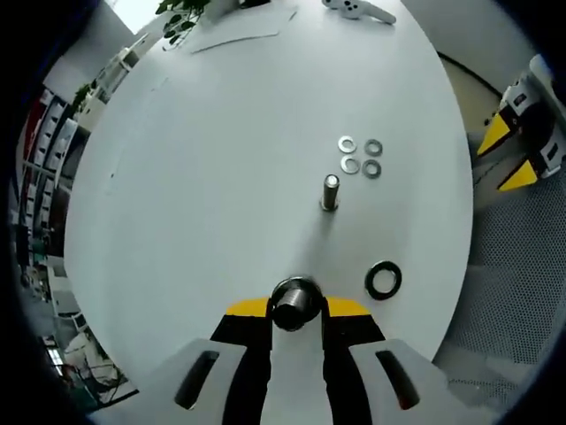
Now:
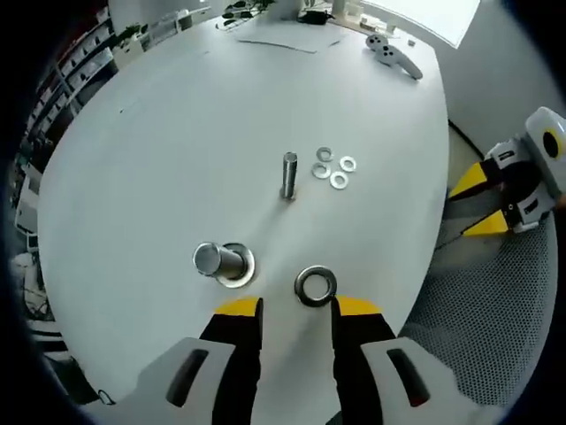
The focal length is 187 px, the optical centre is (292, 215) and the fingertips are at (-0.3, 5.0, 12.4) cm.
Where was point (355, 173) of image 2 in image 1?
[383, 155]
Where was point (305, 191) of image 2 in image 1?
[343, 192]
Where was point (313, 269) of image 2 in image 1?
[377, 266]
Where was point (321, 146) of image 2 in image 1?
[341, 138]
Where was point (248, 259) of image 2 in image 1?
[316, 283]
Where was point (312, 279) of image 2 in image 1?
[380, 275]
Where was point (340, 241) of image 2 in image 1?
[393, 230]
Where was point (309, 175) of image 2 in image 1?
[340, 172]
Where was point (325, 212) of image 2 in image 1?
[370, 207]
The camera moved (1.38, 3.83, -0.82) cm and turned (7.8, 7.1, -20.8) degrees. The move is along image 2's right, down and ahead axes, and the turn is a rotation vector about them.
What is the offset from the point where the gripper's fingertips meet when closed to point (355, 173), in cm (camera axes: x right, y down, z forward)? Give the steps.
In image 1: (383, 155)
Lens distortion: large, but it has little effect on this depth
Without the rotation = (383, 155) rotated by (-7.8, -7.1, 20.8) degrees = (364, 213)
Parallax in y = 213 - 173 = 40 px
Pixels from centre = 213 - 215 = -2 px
Depth = (focal length · move down - pixels from centre · move ahead) / parallax = (187 · 3.83 - (-2) · (-0.82)) / 40 = (716.21 - 1.64) / 40 = 714.57 / 40 = 17.9 cm
Right of the camera ≈ 6.3 cm
Down from the camera ≈ -4.2 cm
Offset = (right, down, depth) - fingertips = (6.3, -4.2, 17.9) - (-0.3, 5.0, 12.4) = (6.6, -9.2, 5.5) cm
Is that point where the fingertips would close? no
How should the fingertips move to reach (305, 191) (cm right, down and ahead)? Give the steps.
In image 1: (343, 192)
Lens distortion: small
Without the rotation = (343, 192) rotated by (-7.8, -7.1, 20.8) degrees = (319, 232)
Parallax in y = 232 - 191 = 41 px
Pixels from centre = 232 - 215 = 17 px
Depth = (focal length · move down - pixels from centre · move ahead) / parallax = (187 · 3.83 - 17 · (-0.82)) / 41 = (716.21 - (-13.94)) / 41 = 730.15 / 41 = 17.8 cm
Right of the camera = (x - centre x) · depth / focal length = (305 - 292) · 17.8 / 187 = 1.2 cm
Down from the camera = (y - centre y) · depth / focal length = (191 - 215) · 17.8 / 187 = -2.3 cm
Offset = (right, down, depth) - fingertips = (1.2, -2.3, 17.8) - (-0.3, 5.0, 12.4) = (1.5, -7.3, 5.4) cm
Is that point where the fingertips would close? no
